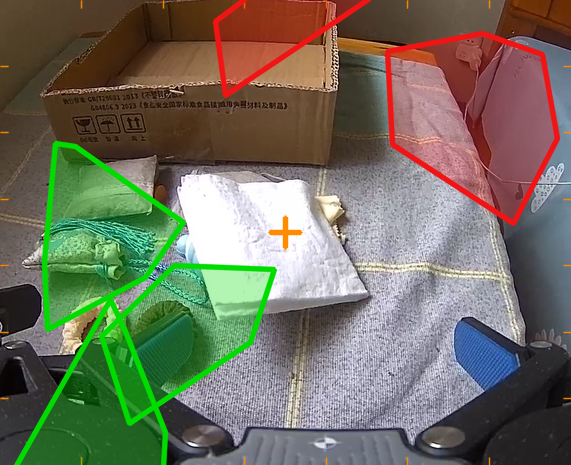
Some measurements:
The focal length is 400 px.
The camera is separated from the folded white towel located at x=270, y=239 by 25.4 centimeters.
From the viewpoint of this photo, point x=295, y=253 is 25.5 centimeters away.
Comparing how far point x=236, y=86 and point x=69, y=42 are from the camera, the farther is point x=69, y=42.
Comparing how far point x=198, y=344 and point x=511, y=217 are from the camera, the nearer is point x=198, y=344.
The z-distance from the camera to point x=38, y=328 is 24.7 centimeters.
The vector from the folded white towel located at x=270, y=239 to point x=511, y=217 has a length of 80.3 centimeters.
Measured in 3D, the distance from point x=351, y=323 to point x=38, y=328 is 22.0 centimeters.
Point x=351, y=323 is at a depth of 25.9 centimeters.
